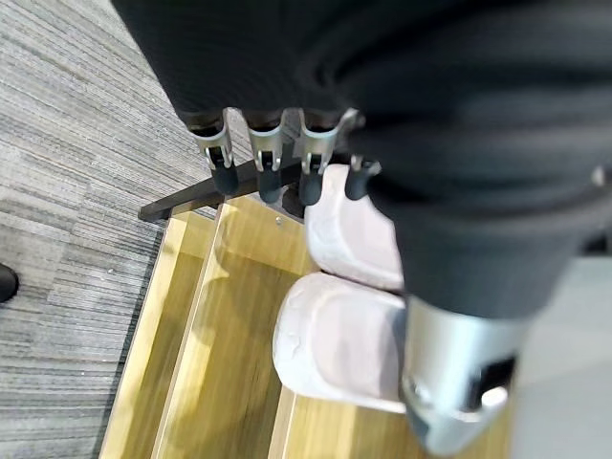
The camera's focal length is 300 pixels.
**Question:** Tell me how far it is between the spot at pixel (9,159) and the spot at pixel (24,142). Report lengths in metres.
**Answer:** 0.035 metres

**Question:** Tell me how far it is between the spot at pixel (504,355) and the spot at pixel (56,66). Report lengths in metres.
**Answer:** 0.698 metres

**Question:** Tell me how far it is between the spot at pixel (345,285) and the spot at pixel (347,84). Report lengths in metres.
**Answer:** 0.172 metres

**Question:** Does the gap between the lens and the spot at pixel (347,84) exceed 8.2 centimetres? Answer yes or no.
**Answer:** No

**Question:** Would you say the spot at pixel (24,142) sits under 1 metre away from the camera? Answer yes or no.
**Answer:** Yes

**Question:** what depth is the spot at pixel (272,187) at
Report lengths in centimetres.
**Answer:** 17.0 centimetres

